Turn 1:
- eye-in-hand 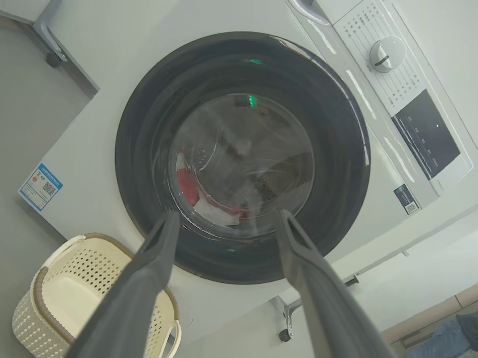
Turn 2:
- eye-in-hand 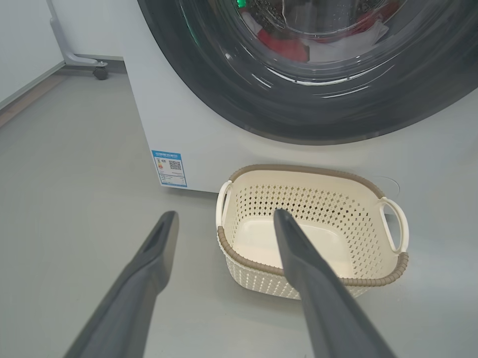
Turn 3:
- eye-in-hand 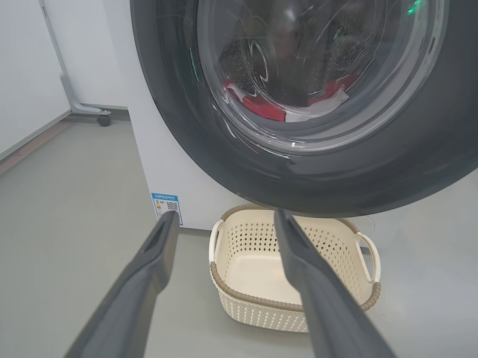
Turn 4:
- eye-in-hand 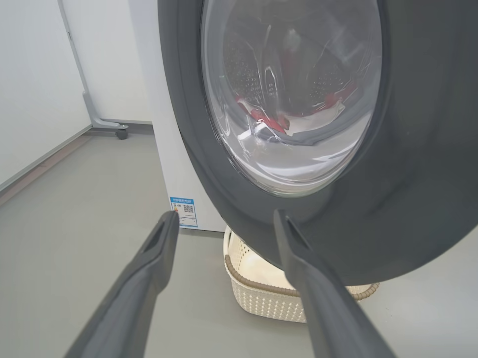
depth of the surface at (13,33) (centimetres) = 69.0
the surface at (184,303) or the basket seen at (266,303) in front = basket seen at (266,303)
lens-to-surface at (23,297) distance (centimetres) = 45.9
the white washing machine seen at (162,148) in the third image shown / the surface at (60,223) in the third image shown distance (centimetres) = 34.3
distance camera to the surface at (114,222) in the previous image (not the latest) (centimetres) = 60.6
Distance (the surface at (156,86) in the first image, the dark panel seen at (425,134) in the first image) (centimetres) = 47.4
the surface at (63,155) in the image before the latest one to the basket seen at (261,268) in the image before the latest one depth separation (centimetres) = 24.0
